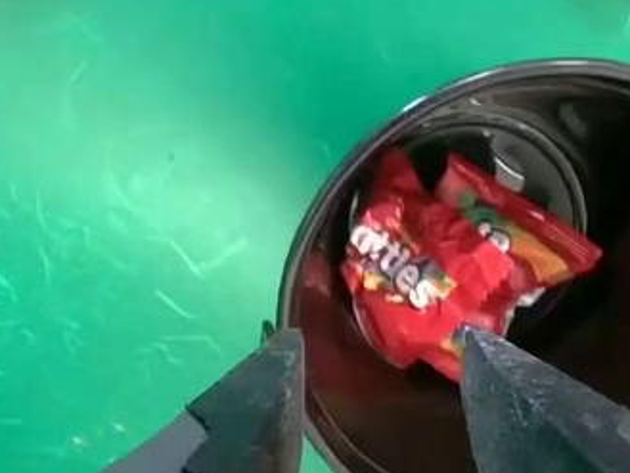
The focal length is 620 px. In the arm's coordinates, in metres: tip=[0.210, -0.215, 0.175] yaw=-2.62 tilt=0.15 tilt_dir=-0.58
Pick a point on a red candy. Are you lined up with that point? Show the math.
Red candy: pixel (449, 265)
Where the gripper would land: (394, 228)
Offset right in the picture ≈ 0.021 m
Offset up in the picture ≈ -0.011 m
Picture right, in the arm's axes = (cos(yaw), sin(yaw)) = (cos(-2.62), sin(-2.62)) = (-0.867, -0.498)
Picture up, in the arm's axes = (-sin(yaw), cos(yaw)) = (0.498, -0.867)
Move = offset right × picture right + offset up × picture up = 0.021 × (-0.867, -0.498) + (-0.011) × (0.498, -0.867) = (-0.024, -0.001) m
Target = tip + move = (0.210, -0.215) + (-0.024, -0.001) = (0.186, -0.216) m
Distance to move = √((-0.024)² + (-0.001)²) = 0.024 m
Lined up (within 0.02 m)? 0.024 ≥ 0.02, so no
